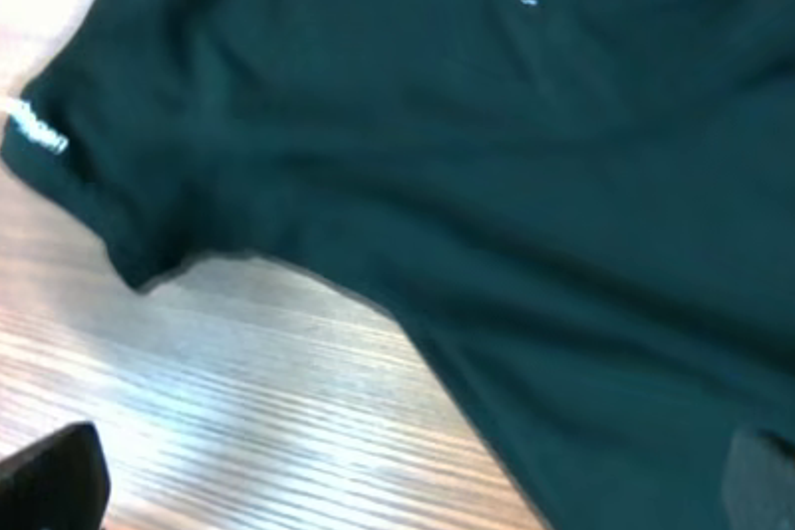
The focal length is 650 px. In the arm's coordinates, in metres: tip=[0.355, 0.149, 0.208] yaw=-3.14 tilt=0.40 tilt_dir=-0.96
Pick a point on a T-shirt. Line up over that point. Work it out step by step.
T-shirt: at (631, 110)
Where the gripper would land: (541, 249)
Gap right in the picture ~ 0.039 m
Gap up in the picture ~ 0.065 m
Picture right, in the arm's axes = (cos(yaw), sin(yaw)) = (cos(-3.14), sin(-3.14)) = (-1.000, -0.002)
Picture up, in the arm's axes = (-sin(yaw), cos(yaw)) = (0.002, -1.000)
Move = gap right * picture right + gap up * picture up = 0.039 * (-1.000, -0.002) + 0.065 * (0.002, -1.000) = (-0.039, -0.065) m
Target = tip + move = (0.355, 0.149) + (-0.039, -0.065) = (0.316, 0.084) m
Length of the move = sqrt((-0.039)**2 + (-0.065)**2) = 0.076 m
Lined up before moving (within 0.02 m)? 0.076 >= 0.02, so no
